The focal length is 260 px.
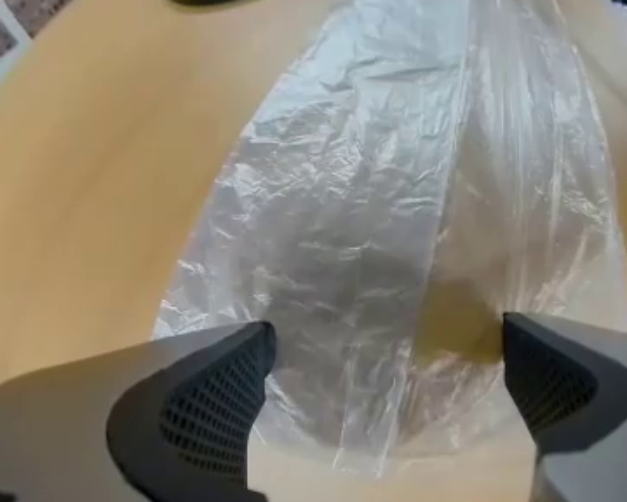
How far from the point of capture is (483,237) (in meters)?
0.11

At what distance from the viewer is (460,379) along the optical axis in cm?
10.2

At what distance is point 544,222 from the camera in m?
0.11

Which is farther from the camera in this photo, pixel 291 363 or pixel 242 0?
pixel 242 0

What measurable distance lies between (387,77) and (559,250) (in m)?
0.15

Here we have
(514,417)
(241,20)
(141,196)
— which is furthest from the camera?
(241,20)

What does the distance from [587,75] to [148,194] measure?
35.5 cm

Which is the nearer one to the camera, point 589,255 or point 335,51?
point 589,255

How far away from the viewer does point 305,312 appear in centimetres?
11.9

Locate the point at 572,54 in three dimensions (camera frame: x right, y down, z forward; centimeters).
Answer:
(23.2, -17.4, 12.2)

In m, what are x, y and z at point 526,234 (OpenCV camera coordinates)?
(0.110, -0.004, 0.109)

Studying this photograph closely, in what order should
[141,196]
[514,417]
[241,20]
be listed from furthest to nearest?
1. [241,20]
2. [141,196]
3. [514,417]

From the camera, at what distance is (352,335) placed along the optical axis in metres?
0.11

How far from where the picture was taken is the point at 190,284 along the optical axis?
0.429ft

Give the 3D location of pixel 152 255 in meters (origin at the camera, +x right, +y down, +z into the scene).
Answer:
(-0.085, 0.005, 0.138)

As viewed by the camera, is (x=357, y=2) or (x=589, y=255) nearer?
(x=589, y=255)

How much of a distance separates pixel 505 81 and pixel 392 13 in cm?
11.0

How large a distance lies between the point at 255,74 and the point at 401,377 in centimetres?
19.4

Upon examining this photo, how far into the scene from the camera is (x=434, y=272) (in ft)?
0.37

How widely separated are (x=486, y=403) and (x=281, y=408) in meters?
0.09

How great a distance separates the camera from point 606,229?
0.10 metres

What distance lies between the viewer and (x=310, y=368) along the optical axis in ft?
0.38

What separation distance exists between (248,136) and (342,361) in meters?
0.12
